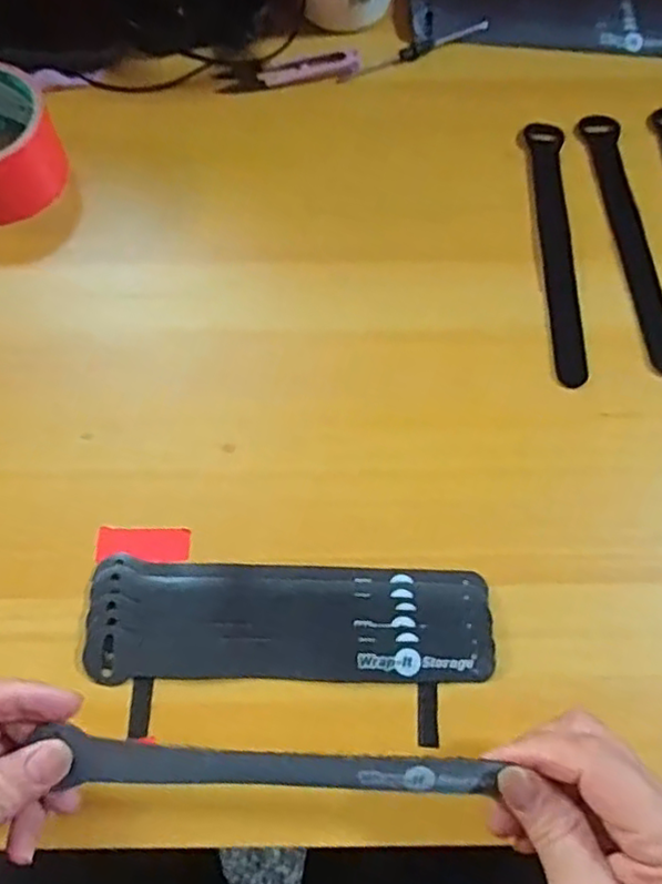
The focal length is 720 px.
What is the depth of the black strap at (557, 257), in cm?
44.8
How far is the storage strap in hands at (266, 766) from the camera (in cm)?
29.0
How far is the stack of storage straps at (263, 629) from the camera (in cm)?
36.1
